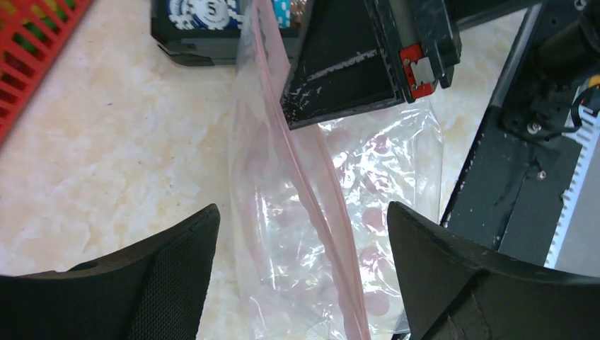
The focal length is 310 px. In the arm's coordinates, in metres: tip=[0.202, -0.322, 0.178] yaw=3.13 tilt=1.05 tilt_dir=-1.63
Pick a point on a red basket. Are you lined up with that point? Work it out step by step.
Red basket: pixel (38, 21)
Going straight down, the gripper lands at: (292, 218)
Offset right in the image: about -0.222 m
Offset up in the image: about 0.163 m
Image right, in the arm's axes = (cos(yaw), sin(yaw)) = (cos(3.13), sin(3.13)) = (-1.000, 0.012)
Image up, in the arm's axes = (-sin(yaw), cos(yaw)) = (-0.012, -1.000)
Move = offset right * image right + offset up * image up = -0.222 * (-1.000, 0.012) + 0.163 * (-0.012, -1.000) = (0.220, -0.166) m
Target = tip + move = (0.202, -0.322) + (0.220, -0.166) = (0.422, -0.488) m
Length of the move = sqrt(0.220^2 + (-0.166)^2) = 0.276 m
Lined up (within 0.02 m)? 0.276 >= 0.02, so no
